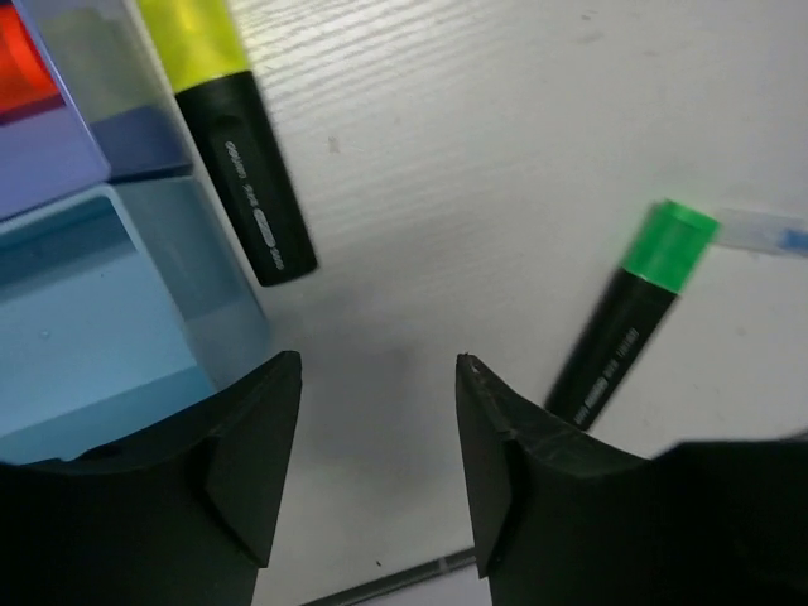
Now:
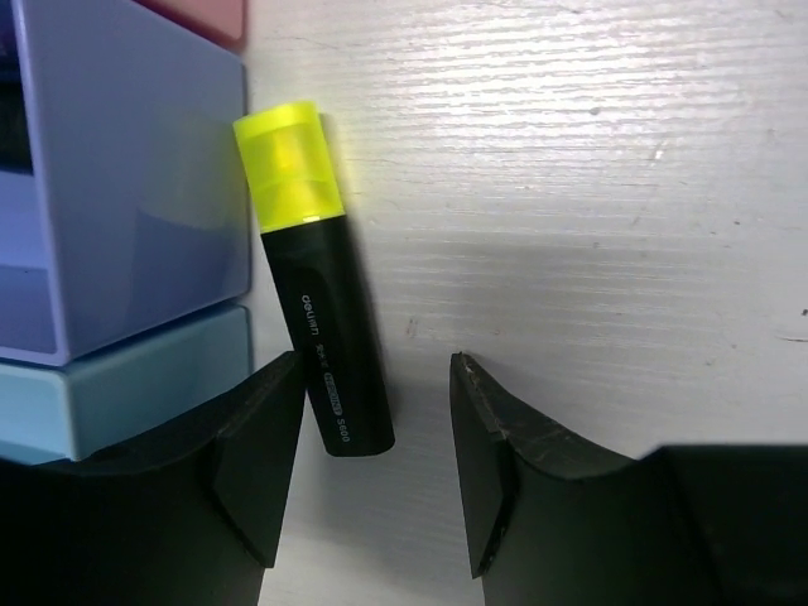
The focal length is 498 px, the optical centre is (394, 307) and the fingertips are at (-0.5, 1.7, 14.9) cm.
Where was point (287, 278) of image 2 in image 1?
[210, 128]
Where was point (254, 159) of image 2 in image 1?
[158, 20]
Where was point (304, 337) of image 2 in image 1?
[233, 181]
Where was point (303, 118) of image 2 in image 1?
out of view
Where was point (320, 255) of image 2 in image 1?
[235, 106]
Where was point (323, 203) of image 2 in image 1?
[228, 60]
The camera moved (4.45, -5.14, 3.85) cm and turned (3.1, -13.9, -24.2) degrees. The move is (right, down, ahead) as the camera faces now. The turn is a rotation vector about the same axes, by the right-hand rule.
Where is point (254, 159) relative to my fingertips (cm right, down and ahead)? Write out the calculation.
In image 1: (158, 20)
Lens distortion: small
Corrected for the turn = (158, 20) rotated by (-3.1, 13.9, 24.2) degrees = (413, 26)
Shift in x = 413 − 254 = 159 px
Pixels from centre = 413 − 394 = 19 px
Depth = (focal length × move right − pixels from centre × move ahead) ÷ shift = (498 × 4.45 − 19 × 3.85) ÷ 159 = (2216.1 − 73.15) ÷ 159 = 2142.95 ÷ 159 = 13.5 cm
Right of the camera = (x − centre x) × depth ÷ focal length = (254 − 394) × 13.5 ÷ 498 = -3.8 cm
Down from the camera = (y − centre y) × depth ÷ focal length = (159 − 307) × 13.5 ÷ 498 = -4.0 cm
From the fingertips = (right, down, depth) − fingertips = (-3.8, -4.0, 13.5) − (-0.5, 1.7, 14.9) = (-3.3, -5.7, -1.4) cm
Between the fingers? no
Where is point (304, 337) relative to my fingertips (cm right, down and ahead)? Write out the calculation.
In image 1: (233, 181)
Lens distortion: small
Corrected for the turn = (233, 181) rotated by (-3.1, 13.9, 24.2) degrees = (413, 185)
Shift in y = 185 − 337 = -152 px
Pixels from centre = 185 − 307 = -122 px
Depth = (focal length × move down − pixels from centre × move ahead) ÷ shift = (498 × (-5.14) − (-122) × 3.85) ÷ (-152) = (-2559.72 − (-469.7)) ÷ (-152) = -2090.02 ÷ (-152) = 13.8 cm
Right of the camera = (x − centre x) × depth ÷ focal length = (304 − 394) × 13.8 ÷ 498 = -2.5 cm
Down from the camera = (y − centre y) × depth ÷ focal length = (337 − 307) × 13.8 ÷ 498 = 0.8 cm
From the fingertips = (right, down, depth) − fingertips = (-2.5, 0.8, 13.8) − (-0.5, 1.7, 14.9) = (-2.0, -0.9, -1.1) cm
Between the fingers? maybe
